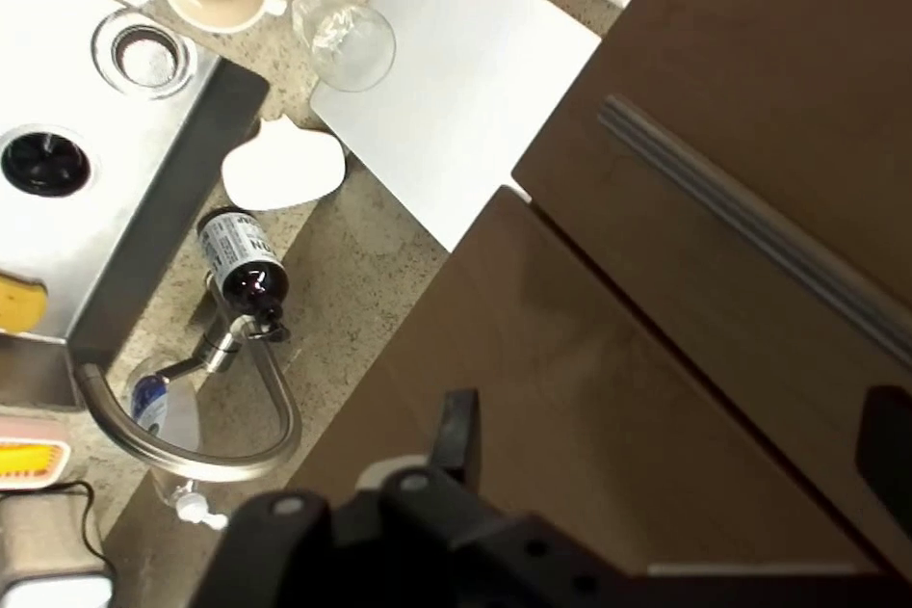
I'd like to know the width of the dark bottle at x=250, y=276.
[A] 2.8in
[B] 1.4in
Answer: A
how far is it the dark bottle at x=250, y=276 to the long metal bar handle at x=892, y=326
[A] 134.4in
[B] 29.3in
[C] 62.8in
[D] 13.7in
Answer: B
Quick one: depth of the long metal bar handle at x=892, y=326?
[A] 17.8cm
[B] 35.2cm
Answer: A
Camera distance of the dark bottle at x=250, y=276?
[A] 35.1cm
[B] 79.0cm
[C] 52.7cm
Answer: B
